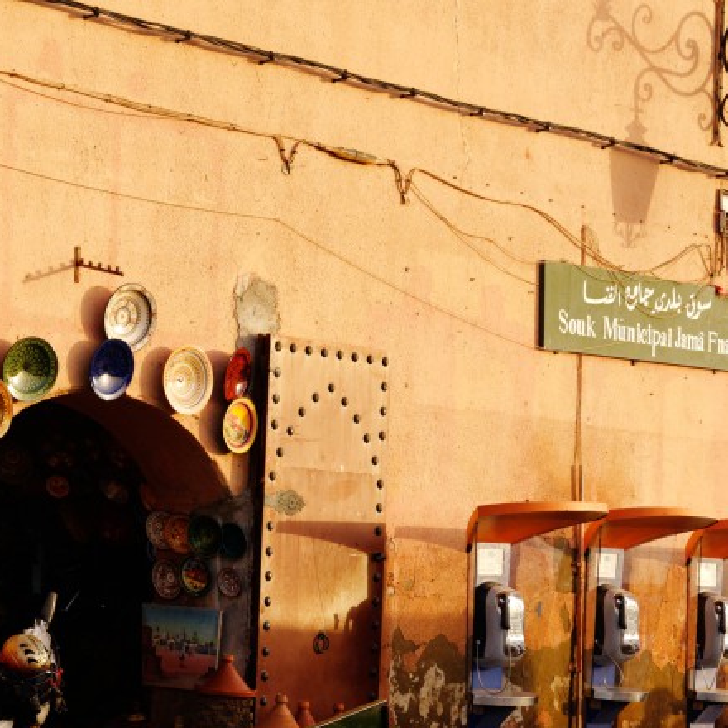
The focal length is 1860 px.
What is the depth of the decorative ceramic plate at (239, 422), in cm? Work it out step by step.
Opposite edges: (239, 397), (239, 454)
True size ≈ 33.4 cm
Size in pixels = 454 − 397 = 57 px
Distance = focal length × true size / size in pixels = 1860 × 33.4 / 57 = 1089.9 cm
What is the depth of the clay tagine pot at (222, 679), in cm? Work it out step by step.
Opposite edges: (196, 689), (255, 689)
True size ≈ 33.5 cm
Size in pixels = 255 − 196 = 59 px
Distance = focal length × true size / size in pixels = 1860 × 33.5 / 59 = 1056.1 cm
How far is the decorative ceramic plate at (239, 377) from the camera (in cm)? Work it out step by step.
Opposite edges: (242, 346), (231, 401)
True size ≈ 31.9 cm
Size in pixels = √((242 − 231)² + (401 − 346)²) = 56 px
Distance = focal length × true size / size in pixels = 1860 × 31.9 / 56 = 1059.5 cm
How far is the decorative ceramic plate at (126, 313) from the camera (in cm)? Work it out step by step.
Opposite edges: (130, 283), (131, 349)
True size ≈ 36.3 cm
Size in pixels = √((131 − 130)² + (349 − 283)²) = 66 px
Distance = focal length × true size / size in pixels = 1860 × 36.3 / 66 = 1023.0 cm
